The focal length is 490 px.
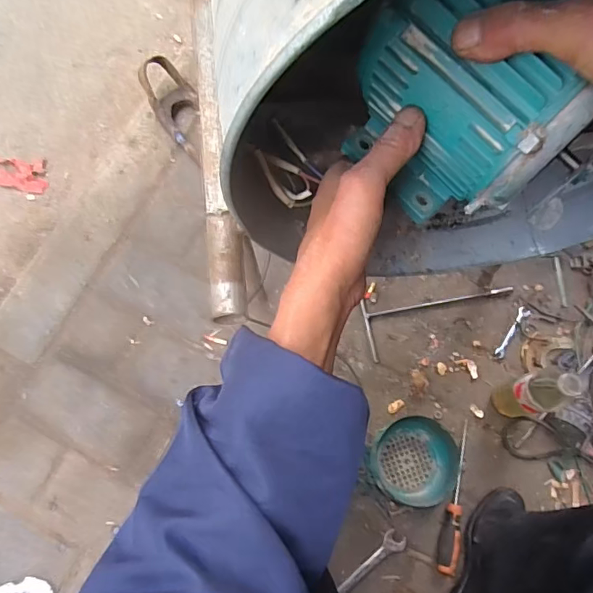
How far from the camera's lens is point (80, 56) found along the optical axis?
1.31m

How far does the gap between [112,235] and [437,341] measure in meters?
0.67

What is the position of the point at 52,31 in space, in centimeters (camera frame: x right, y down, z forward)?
(-63.2, -68.8, 133.3)

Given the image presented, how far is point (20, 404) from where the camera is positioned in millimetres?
890

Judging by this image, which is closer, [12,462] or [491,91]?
[491,91]

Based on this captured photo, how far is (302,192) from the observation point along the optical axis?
1.307ft

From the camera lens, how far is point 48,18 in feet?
4.43

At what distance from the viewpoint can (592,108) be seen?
0.27 metres

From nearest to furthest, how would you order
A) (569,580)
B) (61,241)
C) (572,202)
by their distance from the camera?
1. (569,580)
2. (572,202)
3. (61,241)

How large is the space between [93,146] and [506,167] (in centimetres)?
117.2

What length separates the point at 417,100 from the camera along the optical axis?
0.31 meters

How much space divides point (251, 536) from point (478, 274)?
821 millimetres

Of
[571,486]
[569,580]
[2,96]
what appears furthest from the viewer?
[2,96]

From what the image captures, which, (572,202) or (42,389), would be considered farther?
(42,389)

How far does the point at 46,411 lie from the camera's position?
881 mm

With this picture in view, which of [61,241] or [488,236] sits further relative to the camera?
[61,241]

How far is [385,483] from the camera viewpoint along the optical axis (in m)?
0.81

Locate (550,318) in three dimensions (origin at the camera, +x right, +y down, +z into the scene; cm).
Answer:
(50.2, 4.4, 93.1)

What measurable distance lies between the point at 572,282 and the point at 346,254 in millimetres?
855

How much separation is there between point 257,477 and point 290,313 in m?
0.10

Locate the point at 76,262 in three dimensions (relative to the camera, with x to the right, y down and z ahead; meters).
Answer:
(-0.419, -0.064, 0.959)

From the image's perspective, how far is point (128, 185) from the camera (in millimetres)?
1011

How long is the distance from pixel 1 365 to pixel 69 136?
609 mm
